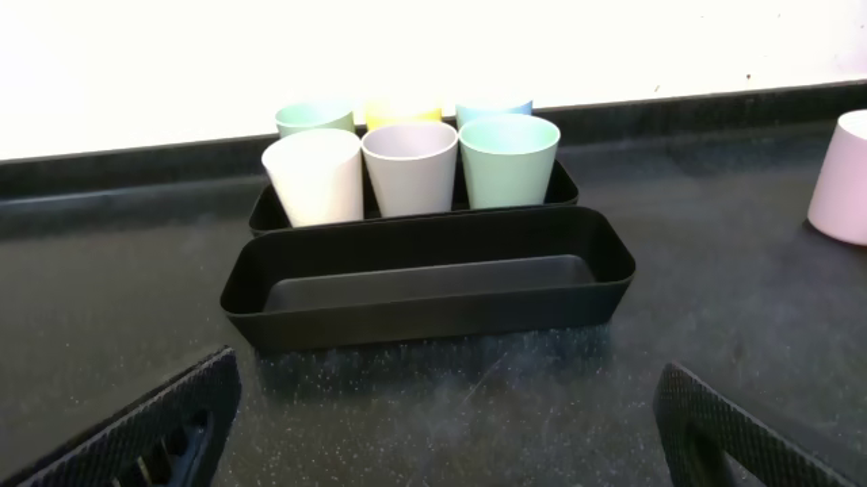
<question>Quick check: the white cup @ (x=329, y=148) wider than 4 cm? True or false?</question>
<answer>True</answer>
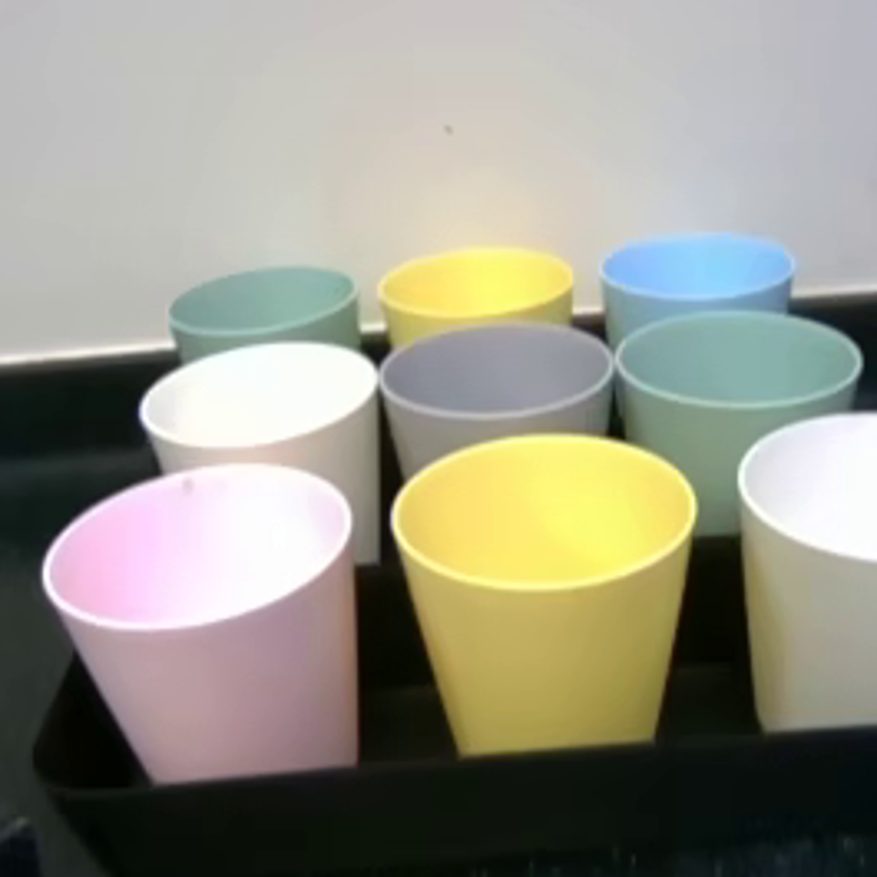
<question>Quick check: the pink cup @ (x=200, y=564) wider than 4 cm? True or false?</question>
<answer>True</answer>
